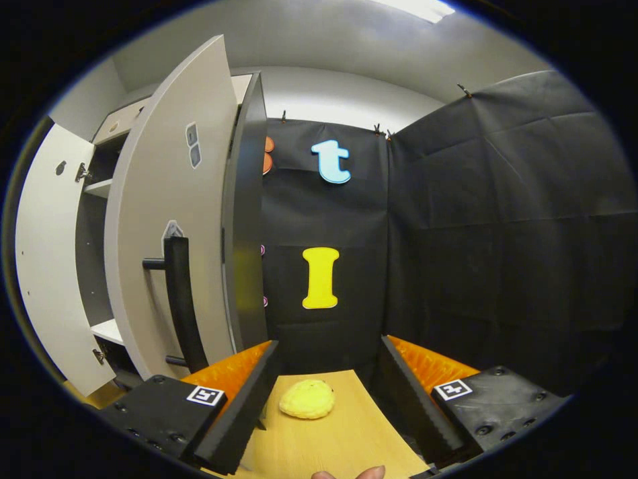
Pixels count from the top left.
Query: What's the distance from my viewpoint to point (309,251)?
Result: approximately 98.0 centimetres
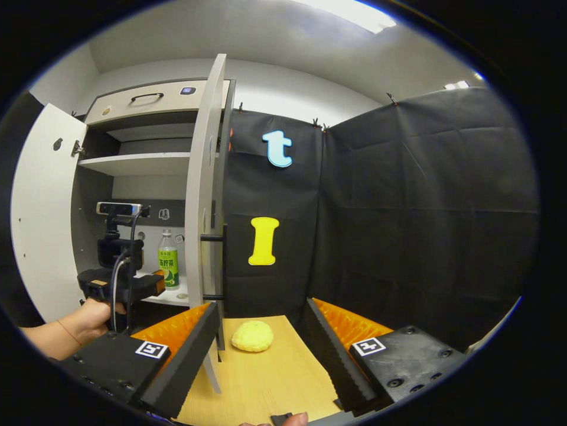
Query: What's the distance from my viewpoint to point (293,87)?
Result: approximately 161.2 centimetres
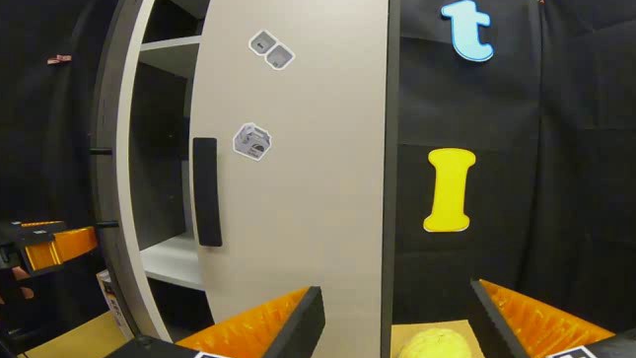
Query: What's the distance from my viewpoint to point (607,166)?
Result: approximately 64.9 centimetres
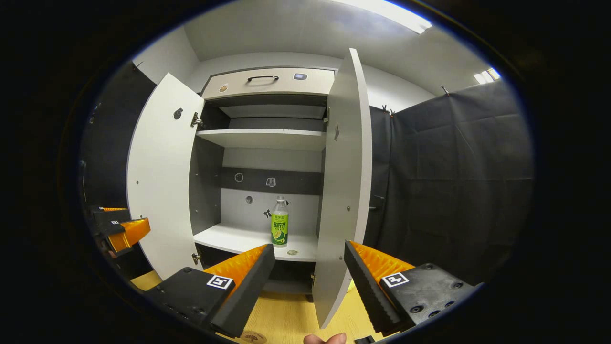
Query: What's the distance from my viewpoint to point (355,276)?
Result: approximately 9.1 centimetres
